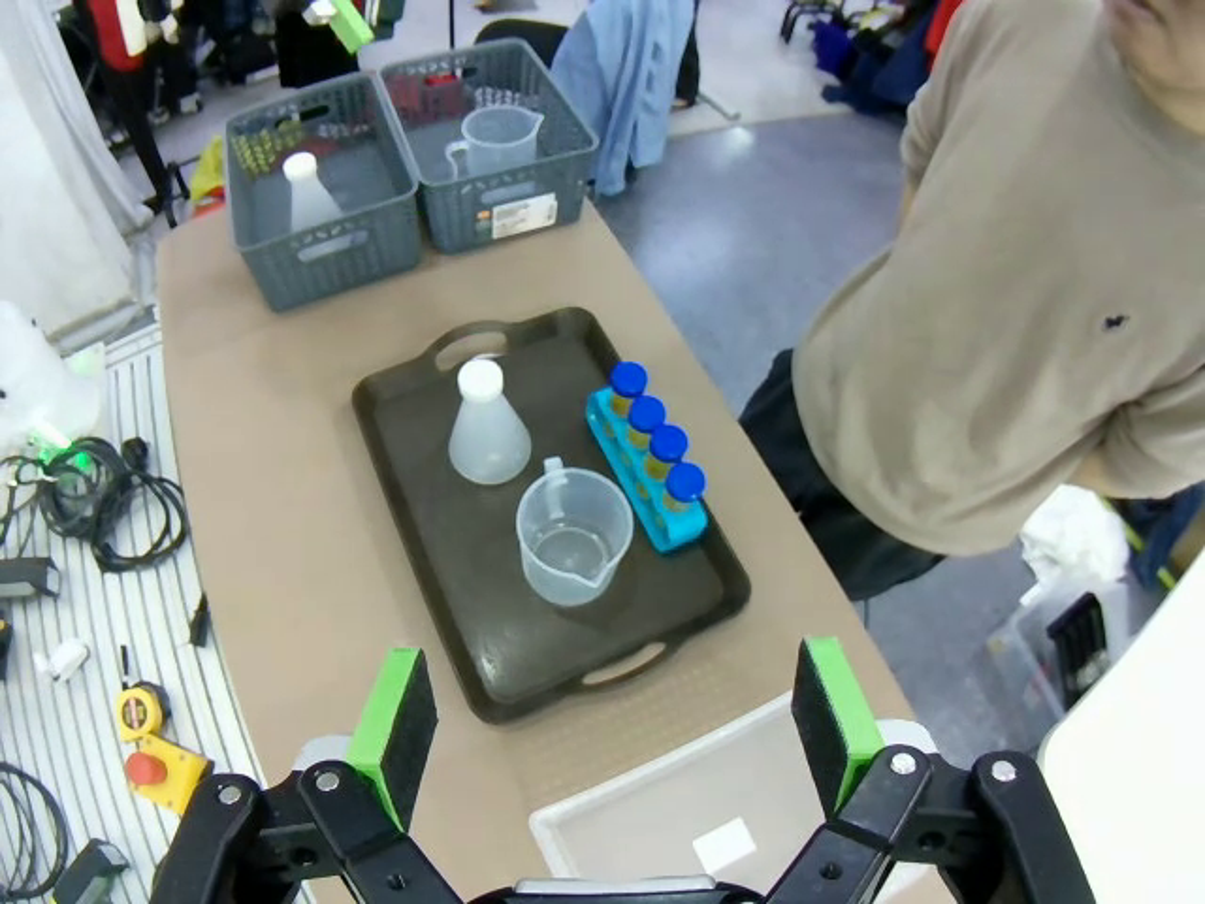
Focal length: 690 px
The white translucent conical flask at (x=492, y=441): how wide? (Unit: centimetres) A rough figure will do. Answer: I'd estimate 6 cm.
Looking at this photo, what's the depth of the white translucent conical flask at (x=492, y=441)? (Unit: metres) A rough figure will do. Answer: 0.63 m or so.
